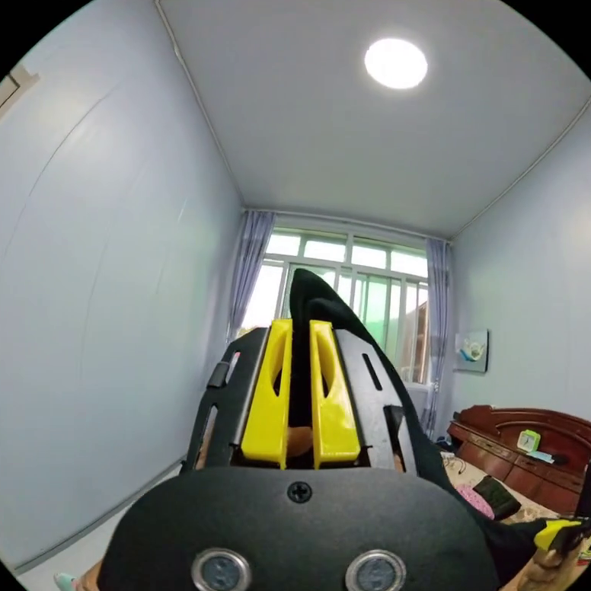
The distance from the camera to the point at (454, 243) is 2.6 m.
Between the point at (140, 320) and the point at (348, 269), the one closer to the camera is the point at (140, 320).
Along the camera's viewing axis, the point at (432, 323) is 2.5 m out.
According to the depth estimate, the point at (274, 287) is 3.0 m from the camera.
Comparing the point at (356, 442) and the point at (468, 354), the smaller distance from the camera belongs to the point at (356, 442).
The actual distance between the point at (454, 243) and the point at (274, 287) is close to 2.7 m.
